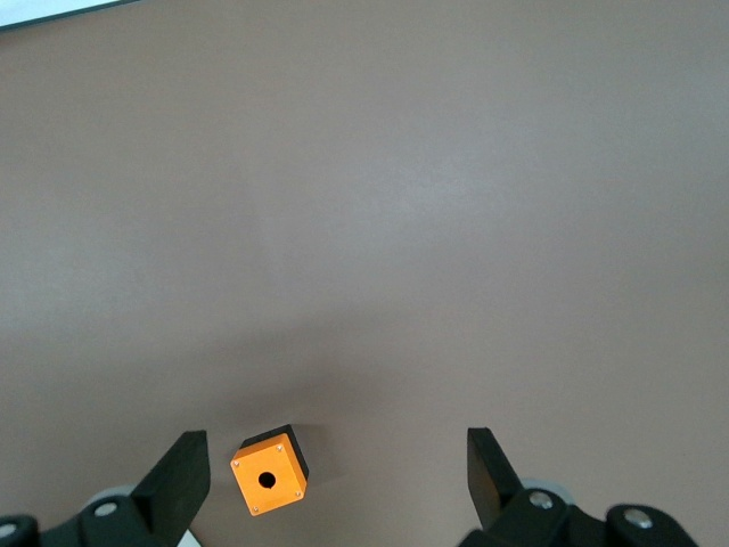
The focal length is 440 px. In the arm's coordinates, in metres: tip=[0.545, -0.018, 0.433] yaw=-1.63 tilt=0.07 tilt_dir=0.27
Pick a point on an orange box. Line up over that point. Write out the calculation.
Orange box: pixel (269, 472)
Where the gripper would land: (363, 302)
Offset right in the picture ≈ -0.121 m
Offset up in the picture ≈ -0.207 m
Picture right, in the arm's axes = (cos(yaw), sin(yaw)) = (cos(-1.63), sin(-1.63)) = (-0.059, -0.998)
Picture up, in the arm's axes = (-sin(yaw), cos(yaw)) = (0.998, -0.059)
Move = offset right × picture right + offset up × picture up = -0.121 × (-0.059, -0.998) + (-0.207) × (0.998, -0.059) = (-0.199, 0.133) m
Target = tip + move = (0.545, -0.018) + (-0.199, 0.133) = (0.346, 0.115) m
Distance to move = √((-0.199)² + 0.133²) = 0.239 m
Lined up before moving (within 0.02 m)? 0.239 ≥ 0.02, so no
